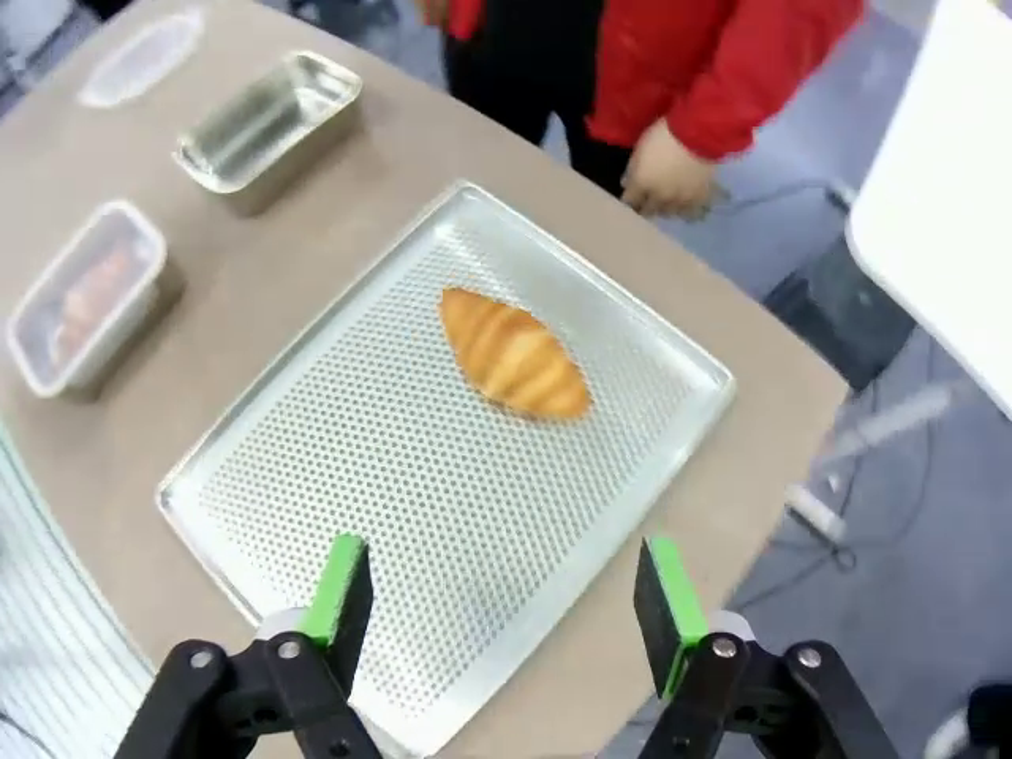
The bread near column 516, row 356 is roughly 7.0 cm across.
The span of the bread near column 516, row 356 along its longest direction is 14.5 cm.
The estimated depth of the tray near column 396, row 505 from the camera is 43.3 cm.
